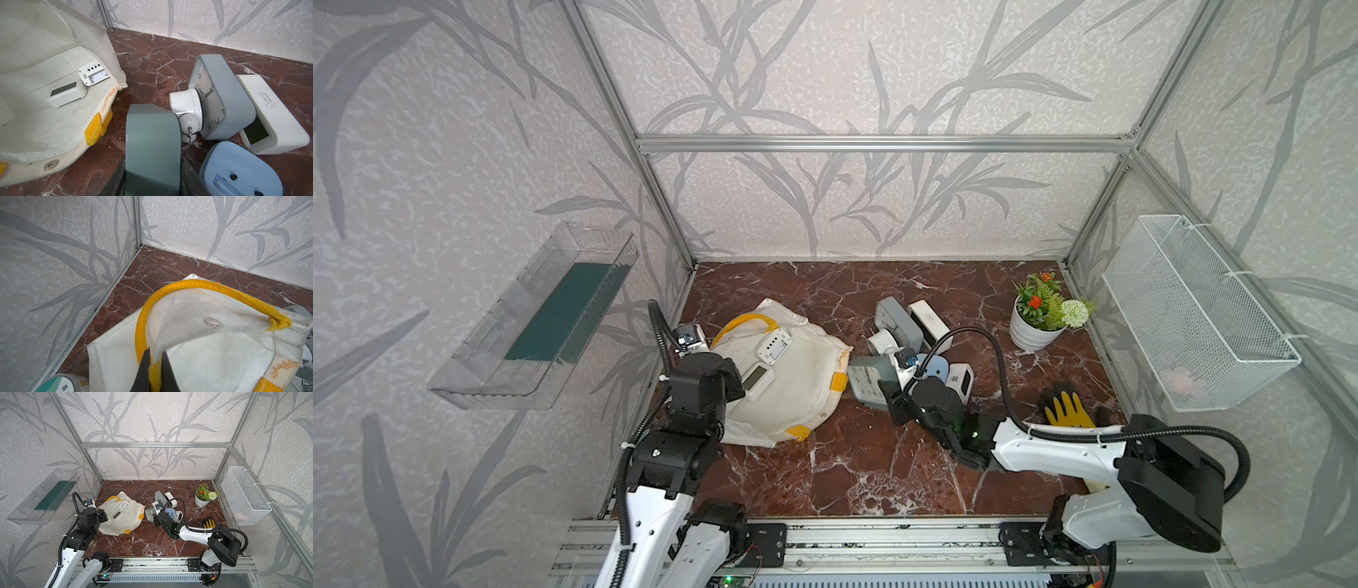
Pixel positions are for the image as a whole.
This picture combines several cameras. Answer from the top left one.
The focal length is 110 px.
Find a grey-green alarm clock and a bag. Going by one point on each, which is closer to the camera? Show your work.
Grey-green alarm clock: pixel (152, 135), depth ≈ 7.4 cm
Bag: pixel (42, 132), depth ≈ 24.2 cm
Compare the depths: 7.4 < 24.2
Closer to the camera: grey-green alarm clock
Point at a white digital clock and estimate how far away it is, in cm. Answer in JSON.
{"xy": [270, 115], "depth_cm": 17.1}
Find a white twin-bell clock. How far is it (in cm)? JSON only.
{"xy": [186, 105], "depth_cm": 19.0}
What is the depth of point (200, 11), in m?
0.41
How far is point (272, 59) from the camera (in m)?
0.35
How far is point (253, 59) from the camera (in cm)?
35.8
